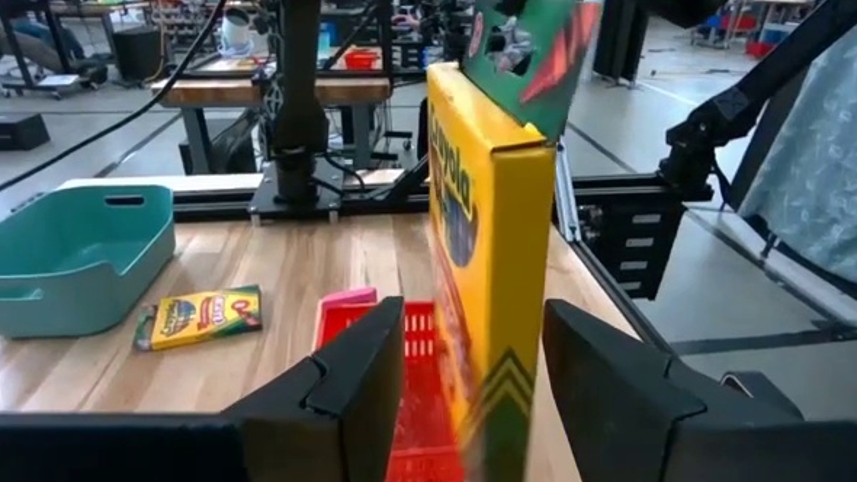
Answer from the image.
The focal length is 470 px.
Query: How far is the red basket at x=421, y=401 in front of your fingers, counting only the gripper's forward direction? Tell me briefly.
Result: Around 242 mm to go.
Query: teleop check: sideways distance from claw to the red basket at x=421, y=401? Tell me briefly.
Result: Estimate: 20 mm left.
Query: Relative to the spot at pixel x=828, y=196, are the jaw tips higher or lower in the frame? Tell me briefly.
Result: In the frame, the jaw tips appear lower than the spot at pixel x=828, y=196.
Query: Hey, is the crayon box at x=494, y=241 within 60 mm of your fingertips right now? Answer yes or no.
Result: yes
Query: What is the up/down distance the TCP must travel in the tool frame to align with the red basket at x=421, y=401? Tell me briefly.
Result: Around 213 mm down, I think.
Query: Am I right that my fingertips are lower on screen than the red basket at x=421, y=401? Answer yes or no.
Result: No.
